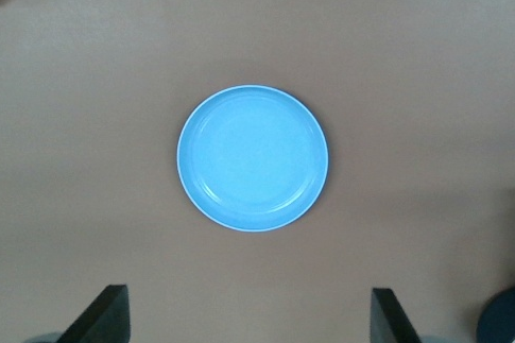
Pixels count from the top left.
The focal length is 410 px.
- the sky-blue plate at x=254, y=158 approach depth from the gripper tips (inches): 15.7
